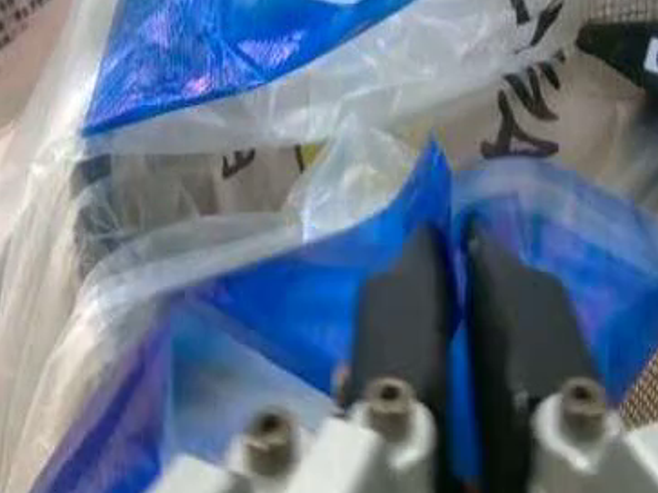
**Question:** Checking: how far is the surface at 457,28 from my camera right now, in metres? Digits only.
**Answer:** 0.199

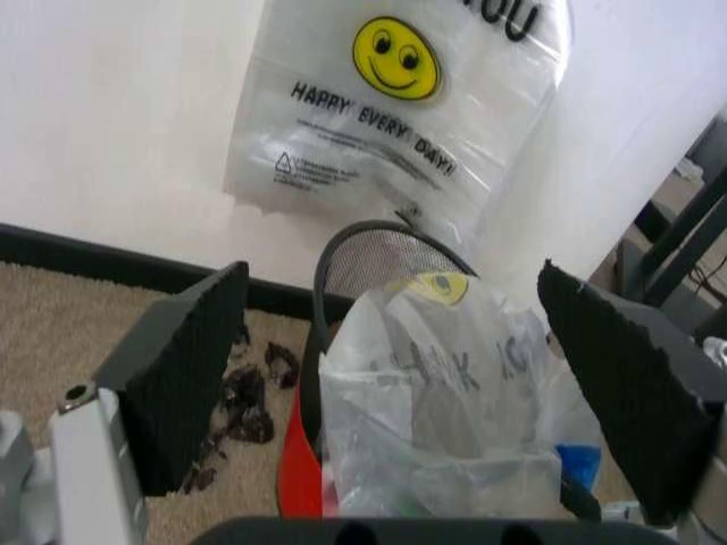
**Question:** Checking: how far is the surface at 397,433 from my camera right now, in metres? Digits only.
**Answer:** 0.259

